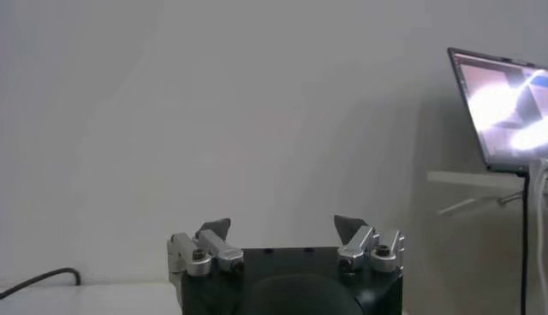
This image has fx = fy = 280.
| closer to viewer the spot at 396,151 vs the spot at 491,211 | The spot at 491,211 |
| distance camera to the spot at 411,106 | 24.2 inches |
| the spot at 33,55 z distance from camera | 16.6 inches |
